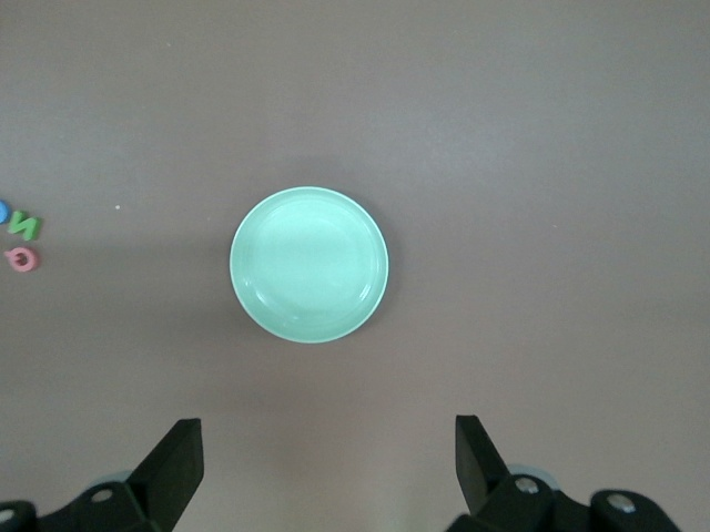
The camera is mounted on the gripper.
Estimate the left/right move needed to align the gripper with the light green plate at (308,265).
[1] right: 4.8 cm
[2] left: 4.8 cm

2

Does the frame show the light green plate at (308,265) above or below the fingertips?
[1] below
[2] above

2

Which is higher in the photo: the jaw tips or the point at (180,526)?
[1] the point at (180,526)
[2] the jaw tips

2

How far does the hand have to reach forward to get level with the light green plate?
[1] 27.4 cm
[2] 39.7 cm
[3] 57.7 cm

2

